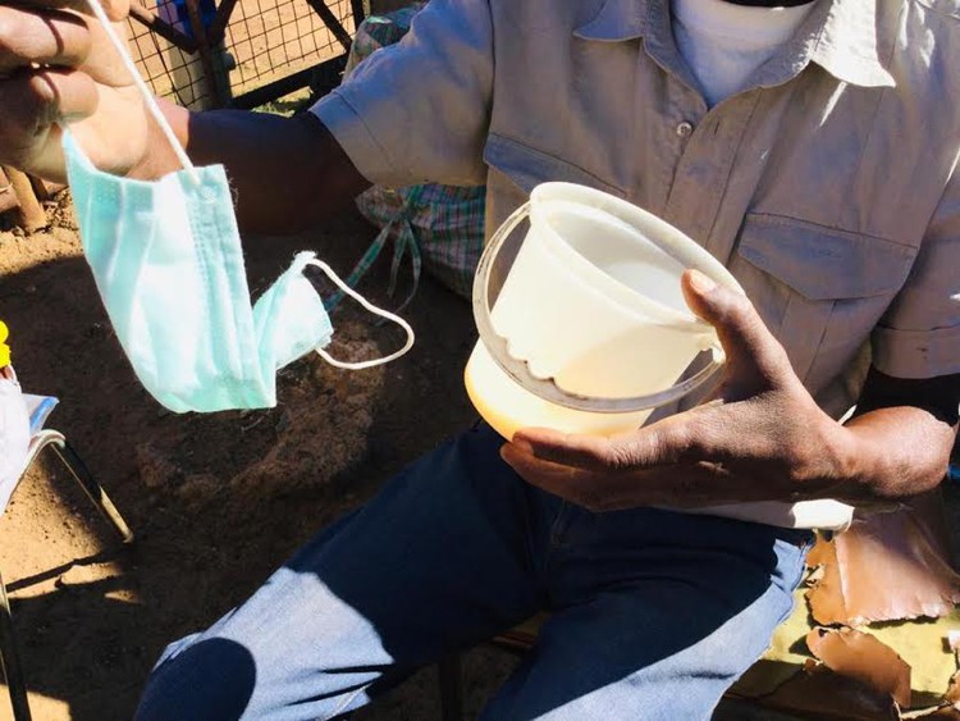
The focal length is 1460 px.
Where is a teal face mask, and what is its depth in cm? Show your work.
Location: (193, 288)
Edge pixels: (63, 145), (355, 368)
Size in the image = sqrt((355 - 63)^2 + (368 - 145)^2) = 367 px
True size ≈ 17.6 cm
Distance = focal length * true size / size in the image = 1460 * 17.6 / 367 = 70.0 cm
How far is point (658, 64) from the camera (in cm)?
81.7
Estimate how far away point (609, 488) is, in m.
0.722
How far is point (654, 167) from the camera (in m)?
0.845
